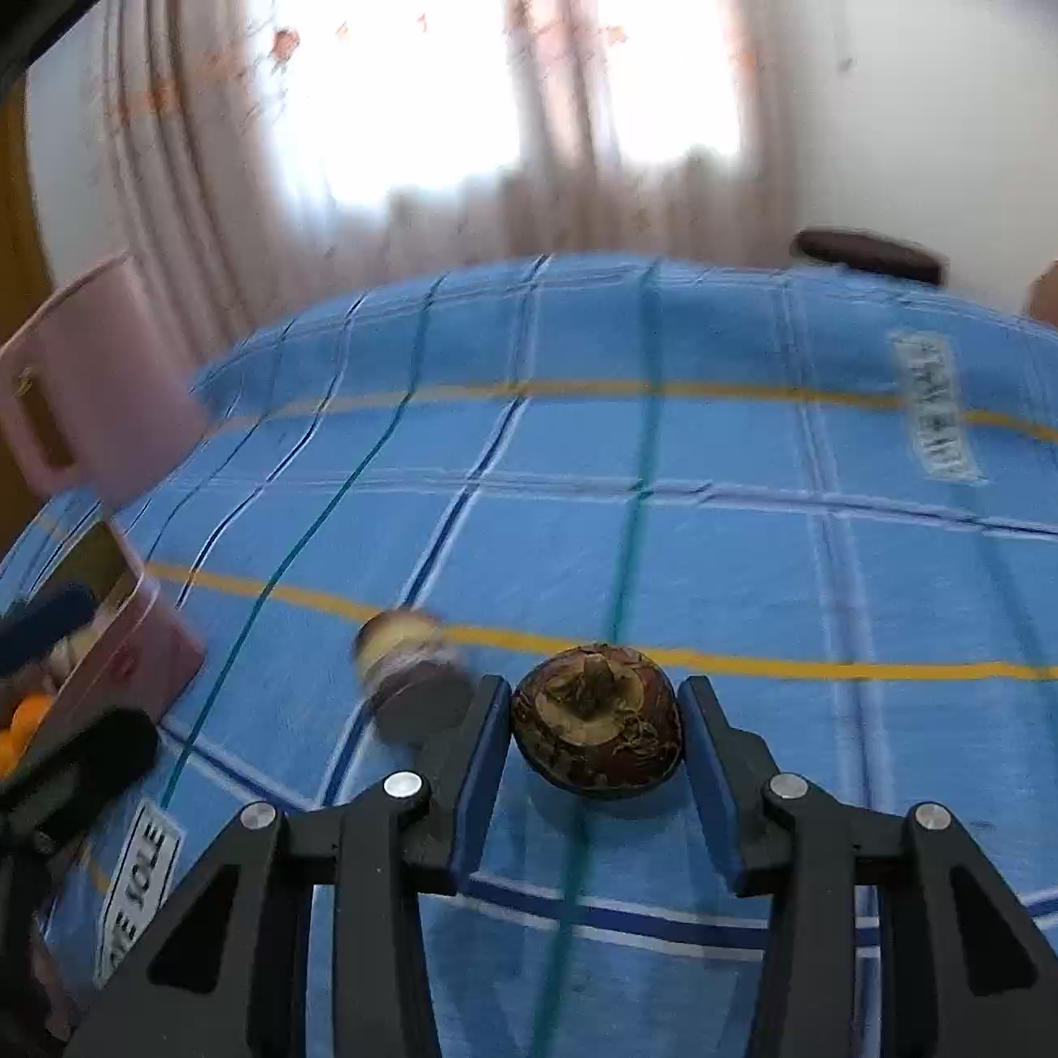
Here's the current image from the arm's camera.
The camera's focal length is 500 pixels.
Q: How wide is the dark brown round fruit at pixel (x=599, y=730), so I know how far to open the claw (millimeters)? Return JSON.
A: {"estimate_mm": 38}
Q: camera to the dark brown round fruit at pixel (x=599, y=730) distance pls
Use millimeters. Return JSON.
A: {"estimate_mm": 104}
